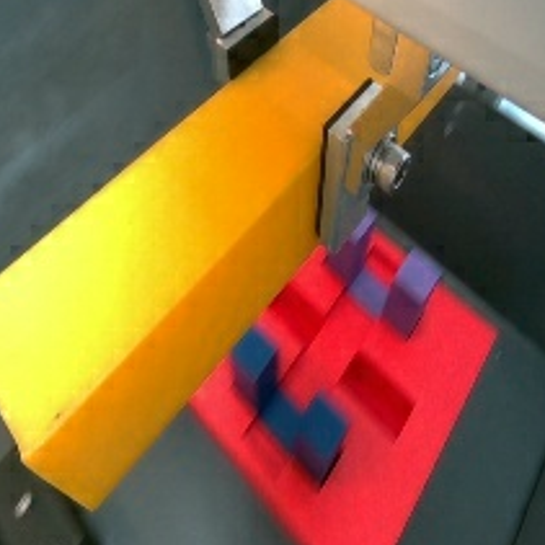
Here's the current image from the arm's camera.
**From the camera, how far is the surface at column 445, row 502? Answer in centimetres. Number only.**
37.8

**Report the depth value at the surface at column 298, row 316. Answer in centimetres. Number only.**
43.3

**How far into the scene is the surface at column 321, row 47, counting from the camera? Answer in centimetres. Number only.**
15.1

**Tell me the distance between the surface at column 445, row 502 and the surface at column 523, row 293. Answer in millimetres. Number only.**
183

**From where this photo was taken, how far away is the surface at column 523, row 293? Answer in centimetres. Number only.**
42.1

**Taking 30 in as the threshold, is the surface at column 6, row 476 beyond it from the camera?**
No

